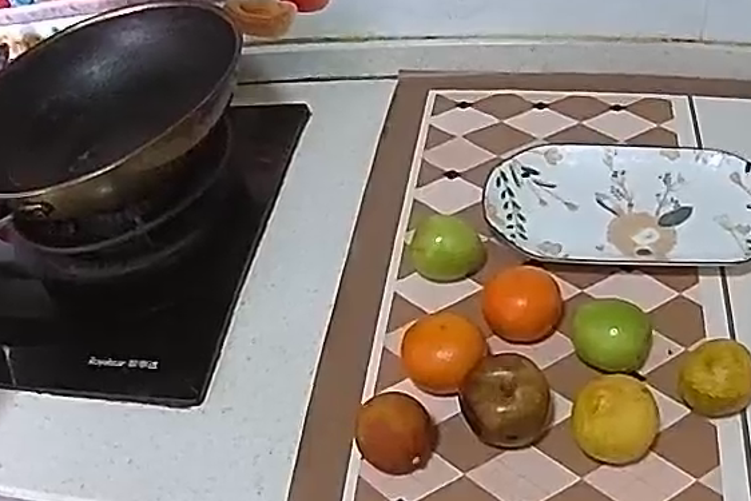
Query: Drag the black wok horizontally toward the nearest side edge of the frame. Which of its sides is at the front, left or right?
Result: left
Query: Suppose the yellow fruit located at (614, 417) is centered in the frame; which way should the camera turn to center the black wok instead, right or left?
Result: left
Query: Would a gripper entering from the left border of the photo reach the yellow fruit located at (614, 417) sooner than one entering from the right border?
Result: no
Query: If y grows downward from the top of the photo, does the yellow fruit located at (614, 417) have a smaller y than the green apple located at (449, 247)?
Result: no
